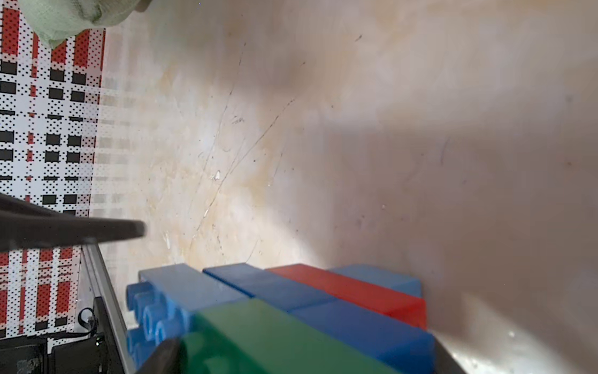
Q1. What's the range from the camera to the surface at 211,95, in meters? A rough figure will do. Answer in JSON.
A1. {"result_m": 0.27}

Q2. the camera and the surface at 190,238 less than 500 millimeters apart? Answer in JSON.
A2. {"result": true}

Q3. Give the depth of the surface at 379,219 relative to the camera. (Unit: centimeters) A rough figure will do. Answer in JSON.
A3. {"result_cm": 15}

